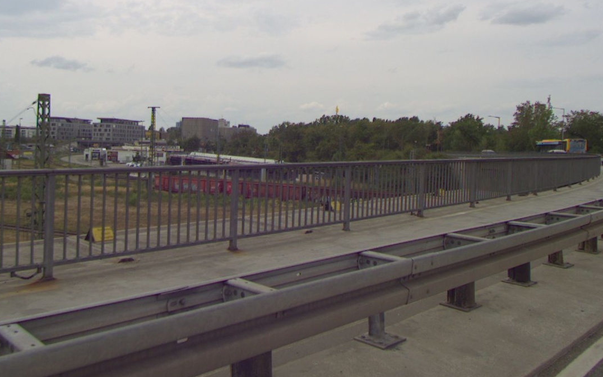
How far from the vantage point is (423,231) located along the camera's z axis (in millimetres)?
8888

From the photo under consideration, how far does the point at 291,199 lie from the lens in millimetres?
7481

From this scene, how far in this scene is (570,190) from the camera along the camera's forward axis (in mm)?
17627

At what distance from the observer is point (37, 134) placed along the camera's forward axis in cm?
2182

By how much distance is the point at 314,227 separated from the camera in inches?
333

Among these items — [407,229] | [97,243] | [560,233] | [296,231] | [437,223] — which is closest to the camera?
[560,233]

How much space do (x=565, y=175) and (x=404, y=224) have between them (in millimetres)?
11330

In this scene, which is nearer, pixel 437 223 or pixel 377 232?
pixel 377 232

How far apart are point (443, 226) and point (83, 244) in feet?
138

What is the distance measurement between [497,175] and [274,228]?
706 centimetres

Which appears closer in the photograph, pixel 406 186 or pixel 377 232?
pixel 377 232

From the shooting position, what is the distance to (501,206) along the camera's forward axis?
1223cm

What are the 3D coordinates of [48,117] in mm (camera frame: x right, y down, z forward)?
(-10567, -2802, 21912)

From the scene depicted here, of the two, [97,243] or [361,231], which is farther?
[97,243]

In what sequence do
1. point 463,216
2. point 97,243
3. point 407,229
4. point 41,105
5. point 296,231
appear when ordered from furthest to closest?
point 97,243, point 41,105, point 463,216, point 407,229, point 296,231

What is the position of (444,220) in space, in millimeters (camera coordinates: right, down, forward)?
(2329, 500, 9821)

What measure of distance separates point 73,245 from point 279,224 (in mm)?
41770

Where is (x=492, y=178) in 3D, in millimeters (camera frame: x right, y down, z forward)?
(4058, -246, 12838)

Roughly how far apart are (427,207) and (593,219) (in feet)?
12.1

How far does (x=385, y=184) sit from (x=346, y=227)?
110 cm

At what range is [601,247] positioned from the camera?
8245 millimetres

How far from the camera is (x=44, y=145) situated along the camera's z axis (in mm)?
21859

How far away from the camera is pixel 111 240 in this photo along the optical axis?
50.0 metres
